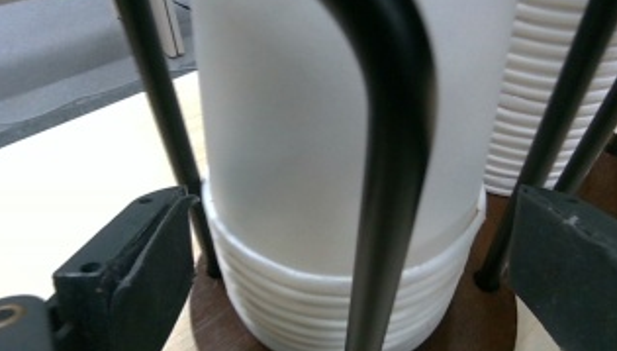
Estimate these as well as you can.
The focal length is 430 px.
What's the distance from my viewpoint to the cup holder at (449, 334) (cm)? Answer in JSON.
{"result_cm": 12.7}

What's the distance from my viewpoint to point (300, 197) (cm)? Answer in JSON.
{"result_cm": 6.7}

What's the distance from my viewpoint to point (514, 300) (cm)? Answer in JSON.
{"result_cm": 13.5}

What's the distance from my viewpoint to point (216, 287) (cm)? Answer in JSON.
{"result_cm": 13.8}

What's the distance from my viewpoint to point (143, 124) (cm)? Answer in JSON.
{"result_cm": 22.2}

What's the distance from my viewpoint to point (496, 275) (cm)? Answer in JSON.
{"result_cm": 13.3}

